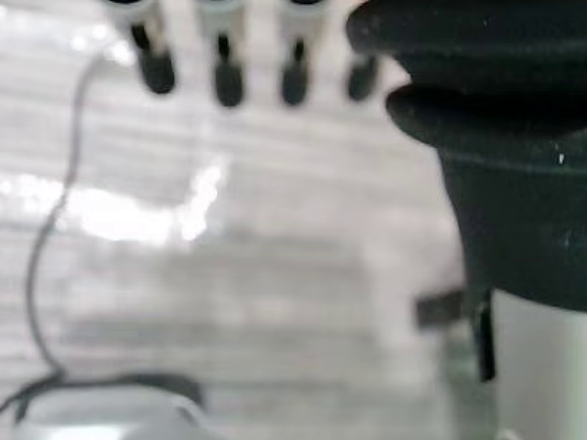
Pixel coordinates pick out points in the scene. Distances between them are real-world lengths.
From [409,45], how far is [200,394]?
1.678 ft

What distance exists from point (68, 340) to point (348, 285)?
364 mm

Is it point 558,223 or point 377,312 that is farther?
point 377,312

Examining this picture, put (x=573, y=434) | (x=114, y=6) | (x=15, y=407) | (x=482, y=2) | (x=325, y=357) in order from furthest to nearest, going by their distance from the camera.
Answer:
1. (x=325, y=357)
2. (x=15, y=407)
3. (x=114, y=6)
4. (x=573, y=434)
5. (x=482, y=2)

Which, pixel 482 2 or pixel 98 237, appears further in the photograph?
pixel 98 237

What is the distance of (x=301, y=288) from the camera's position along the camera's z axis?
59.3 centimetres

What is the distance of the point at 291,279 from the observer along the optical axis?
0.591m

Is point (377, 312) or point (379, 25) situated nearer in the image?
point (379, 25)

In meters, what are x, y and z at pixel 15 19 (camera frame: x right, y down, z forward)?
(-0.395, -0.284, 0.554)

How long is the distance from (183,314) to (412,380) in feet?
1.043

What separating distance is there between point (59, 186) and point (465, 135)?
55.0 centimetres

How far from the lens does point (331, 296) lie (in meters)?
0.606

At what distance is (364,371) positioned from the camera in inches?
23.28

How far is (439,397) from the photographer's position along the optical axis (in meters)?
0.618

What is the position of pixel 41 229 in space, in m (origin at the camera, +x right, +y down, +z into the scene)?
(-0.304, 0.012, 0.490)

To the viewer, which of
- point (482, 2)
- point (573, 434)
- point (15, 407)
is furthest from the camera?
point (15, 407)

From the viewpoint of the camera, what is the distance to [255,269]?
576 millimetres

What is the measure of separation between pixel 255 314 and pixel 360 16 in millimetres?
515

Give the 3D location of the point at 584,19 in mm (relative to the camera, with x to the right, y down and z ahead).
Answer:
(30, -21, 48)

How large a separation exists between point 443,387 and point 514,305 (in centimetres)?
60.6

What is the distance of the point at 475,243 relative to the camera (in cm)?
7.8

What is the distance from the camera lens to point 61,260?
48.8cm

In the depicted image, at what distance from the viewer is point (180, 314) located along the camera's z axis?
0.523 m
